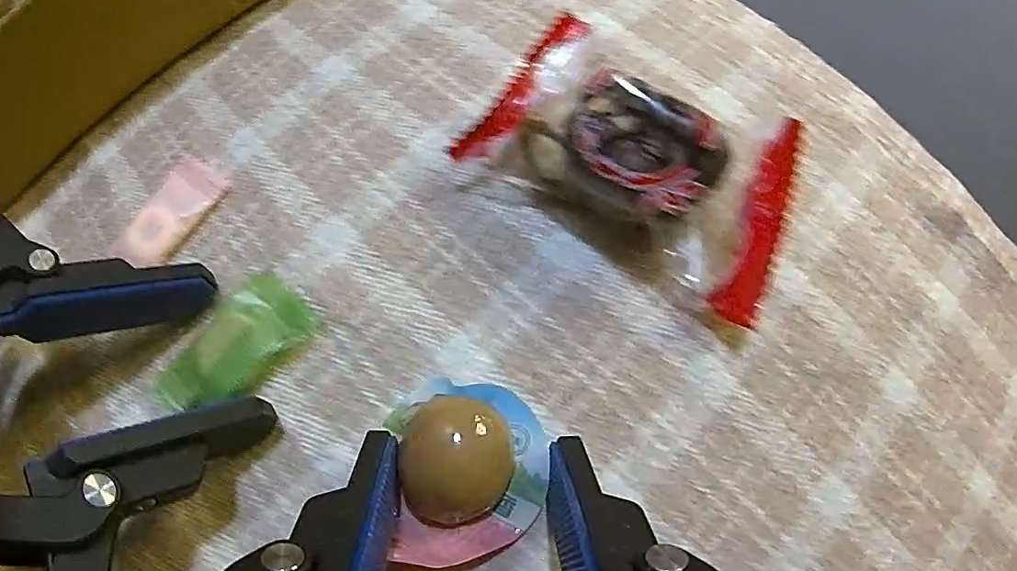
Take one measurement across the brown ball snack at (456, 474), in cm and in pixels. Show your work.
Actual span ≈ 2.8 cm
Edge pixels: (456, 396), (456, 524)
Span in pixels = 524 - 396 = 128 px
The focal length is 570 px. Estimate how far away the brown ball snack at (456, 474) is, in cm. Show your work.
Distance = focal length × actual span / span in pixels = 570 × 2.8 / 128 = 12.5 cm
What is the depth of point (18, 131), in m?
0.144
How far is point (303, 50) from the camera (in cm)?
17.7
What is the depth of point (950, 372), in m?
0.124
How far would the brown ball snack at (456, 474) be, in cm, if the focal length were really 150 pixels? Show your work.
Distance = focal length × actual span / span in pixels = 150 × 2.8 / 128 = 3.3 cm
